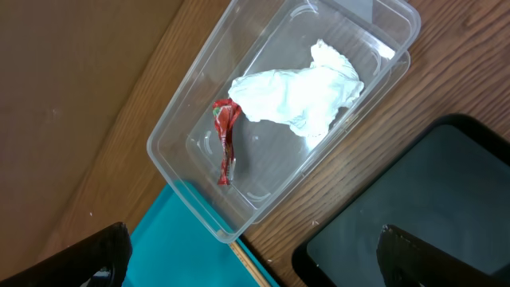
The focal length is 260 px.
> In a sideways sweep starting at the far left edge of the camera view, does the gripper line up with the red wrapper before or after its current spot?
Before
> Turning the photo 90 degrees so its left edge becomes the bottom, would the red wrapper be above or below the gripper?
Below
